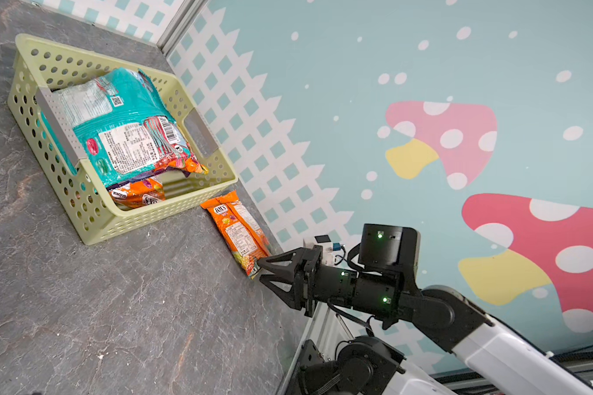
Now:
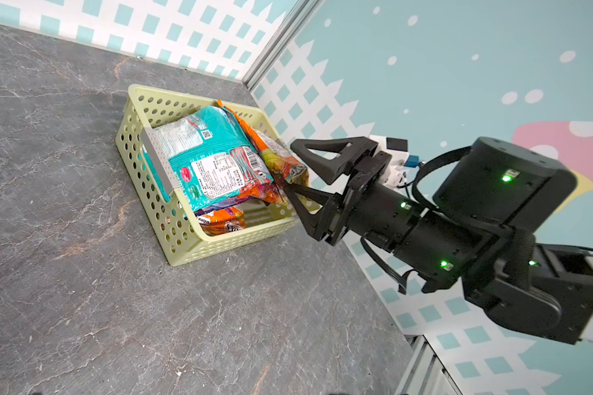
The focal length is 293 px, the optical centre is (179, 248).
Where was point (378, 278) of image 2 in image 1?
[286, 242]
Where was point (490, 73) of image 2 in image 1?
[370, 54]
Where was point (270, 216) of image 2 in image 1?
[190, 187]
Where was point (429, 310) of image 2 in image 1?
hidden
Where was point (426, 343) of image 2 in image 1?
hidden
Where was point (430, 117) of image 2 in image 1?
[325, 92]
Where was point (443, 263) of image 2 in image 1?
moved
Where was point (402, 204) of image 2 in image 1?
moved
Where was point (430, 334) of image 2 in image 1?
hidden
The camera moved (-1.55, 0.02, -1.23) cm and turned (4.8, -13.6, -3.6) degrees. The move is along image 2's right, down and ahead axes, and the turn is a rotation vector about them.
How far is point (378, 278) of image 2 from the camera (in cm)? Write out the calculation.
In image 1: (286, 242)
Lens distortion: small
With the camera's turn undone = (286, 242) rotated by (-4.8, 13.6, 3.6) degrees = (374, 278)
Disparity in x = 374 - 378 = -4 px, too small to triangulate
Estimated depth: about 69.3 cm
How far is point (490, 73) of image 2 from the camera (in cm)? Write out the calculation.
In image 1: (370, 54)
Lens distortion: small, but non-square pixels can throw off triangulation
Estimated depth: about 50.6 cm
